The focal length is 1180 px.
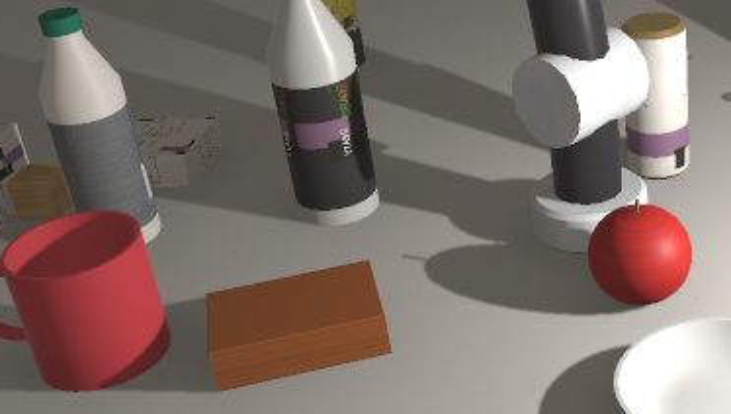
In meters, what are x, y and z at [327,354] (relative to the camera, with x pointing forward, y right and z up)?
(0.813, -0.025, -0.100)

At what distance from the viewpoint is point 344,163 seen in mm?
969

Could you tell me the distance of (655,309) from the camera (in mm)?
813

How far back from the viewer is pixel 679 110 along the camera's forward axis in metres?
0.94

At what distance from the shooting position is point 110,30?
59.89 inches

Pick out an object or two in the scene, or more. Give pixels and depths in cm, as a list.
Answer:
- bowl (720, 385): 72.2 cm
- bottle (92, 125): 95.8 cm

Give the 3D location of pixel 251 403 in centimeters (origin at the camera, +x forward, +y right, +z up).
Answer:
(79.9, -7.4, -13.0)

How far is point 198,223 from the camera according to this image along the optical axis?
40.71 inches

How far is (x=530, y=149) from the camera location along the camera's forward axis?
3.488 ft

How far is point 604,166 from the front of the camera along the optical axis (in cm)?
87.5

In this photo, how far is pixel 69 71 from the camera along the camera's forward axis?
0.94 meters
